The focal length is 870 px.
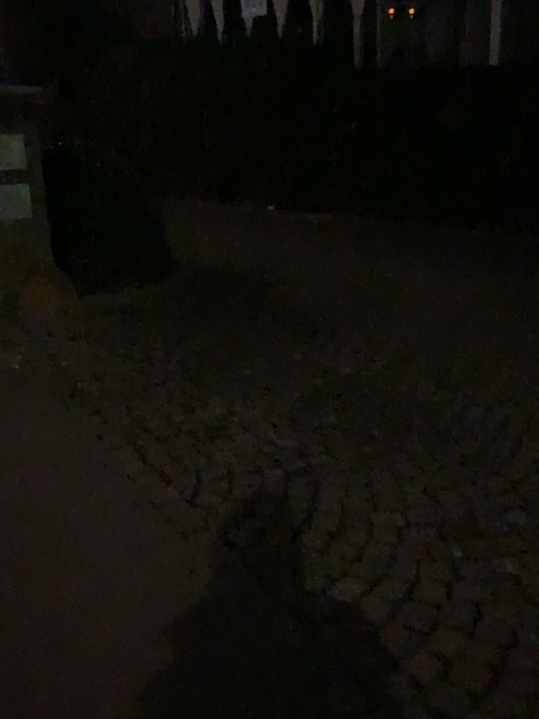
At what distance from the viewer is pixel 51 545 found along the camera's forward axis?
245 cm

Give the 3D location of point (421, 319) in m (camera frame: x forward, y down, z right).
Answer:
(4.72, -0.22, 0.83)

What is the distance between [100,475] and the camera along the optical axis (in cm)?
284

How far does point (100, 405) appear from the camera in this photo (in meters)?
3.37

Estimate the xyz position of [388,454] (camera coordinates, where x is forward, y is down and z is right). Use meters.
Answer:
(2.99, 0.33, 0.41)

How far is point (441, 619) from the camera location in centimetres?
212

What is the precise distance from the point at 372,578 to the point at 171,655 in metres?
0.58

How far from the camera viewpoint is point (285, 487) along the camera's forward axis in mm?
2765

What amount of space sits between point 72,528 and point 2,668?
1.92ft

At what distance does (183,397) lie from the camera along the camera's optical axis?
347cm

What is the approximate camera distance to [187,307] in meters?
4.72

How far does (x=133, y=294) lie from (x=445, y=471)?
2543mm

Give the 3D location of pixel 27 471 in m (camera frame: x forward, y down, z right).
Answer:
(2.86, 0.36, -0.79)

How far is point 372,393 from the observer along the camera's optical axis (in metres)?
3.56

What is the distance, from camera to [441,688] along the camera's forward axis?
189 centimetres
